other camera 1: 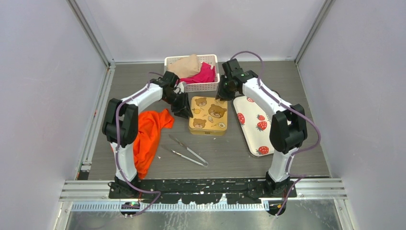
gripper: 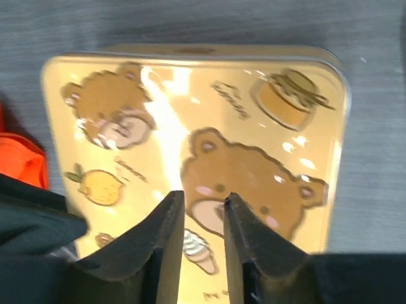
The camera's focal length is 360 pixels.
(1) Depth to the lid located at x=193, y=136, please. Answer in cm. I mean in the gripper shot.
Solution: Around 20.8 centimeters
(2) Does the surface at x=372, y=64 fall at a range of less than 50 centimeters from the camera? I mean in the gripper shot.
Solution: Yes
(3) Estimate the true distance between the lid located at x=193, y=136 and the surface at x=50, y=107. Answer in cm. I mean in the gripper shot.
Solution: Around 10.3 centimeters
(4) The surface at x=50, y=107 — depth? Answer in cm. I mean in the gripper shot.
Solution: Around 23.9 centimeters
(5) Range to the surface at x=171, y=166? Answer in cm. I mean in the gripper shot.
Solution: Around 22.2 centimeters
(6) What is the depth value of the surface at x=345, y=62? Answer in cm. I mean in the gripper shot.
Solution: Around 21.7 centimeters
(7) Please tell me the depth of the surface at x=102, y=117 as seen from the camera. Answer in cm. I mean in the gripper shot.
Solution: Around 22.5 centimeters
